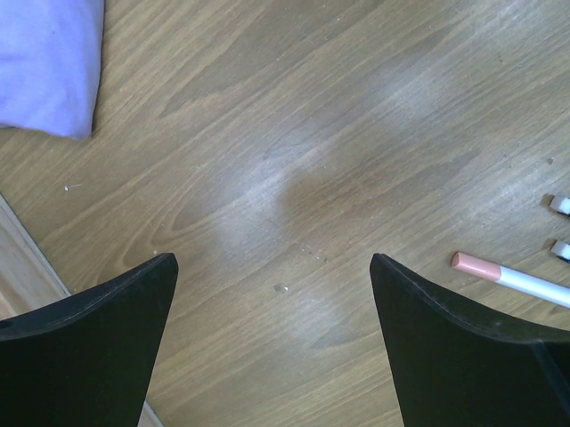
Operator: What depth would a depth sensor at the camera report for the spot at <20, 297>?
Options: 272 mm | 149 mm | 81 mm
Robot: 272 mm
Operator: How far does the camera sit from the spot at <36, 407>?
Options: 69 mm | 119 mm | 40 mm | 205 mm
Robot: 69 mm
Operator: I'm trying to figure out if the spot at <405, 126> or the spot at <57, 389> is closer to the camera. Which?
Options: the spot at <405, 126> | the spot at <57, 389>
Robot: the spot at <57, 389>
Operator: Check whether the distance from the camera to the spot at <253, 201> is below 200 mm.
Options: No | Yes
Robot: No
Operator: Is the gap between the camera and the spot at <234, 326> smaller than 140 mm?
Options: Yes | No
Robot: No
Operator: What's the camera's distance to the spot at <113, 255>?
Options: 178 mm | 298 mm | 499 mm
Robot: 298 mm
